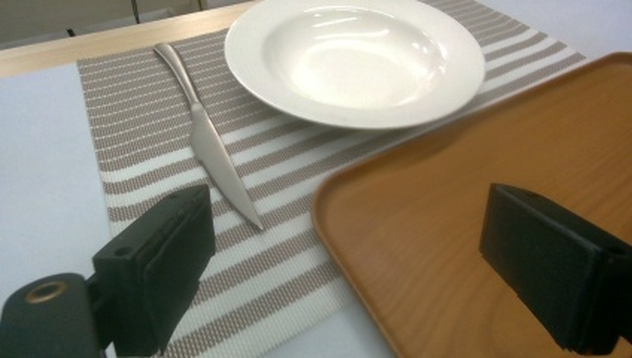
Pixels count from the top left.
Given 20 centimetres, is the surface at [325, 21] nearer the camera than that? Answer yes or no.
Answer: no
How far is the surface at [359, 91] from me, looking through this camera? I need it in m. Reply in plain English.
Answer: The surface at [359, 91] appears at a camera distance of 0.272 metres.
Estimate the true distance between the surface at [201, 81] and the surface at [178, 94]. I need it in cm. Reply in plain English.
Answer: The surface at [178, 94] lies at a distance from the surface at [201, 81] of about 2.5 centimetres.
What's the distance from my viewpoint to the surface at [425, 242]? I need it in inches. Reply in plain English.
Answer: From the lens, the surface at [425, 242] is about 7.5 inches away.
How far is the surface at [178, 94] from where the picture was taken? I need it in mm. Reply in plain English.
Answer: The z-distance from the camera to the surface at [178, 94] is 269 millimetres.
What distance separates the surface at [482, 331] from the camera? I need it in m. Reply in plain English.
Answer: The range from the camera to the surface at [482, 331] is 0.162 metres.
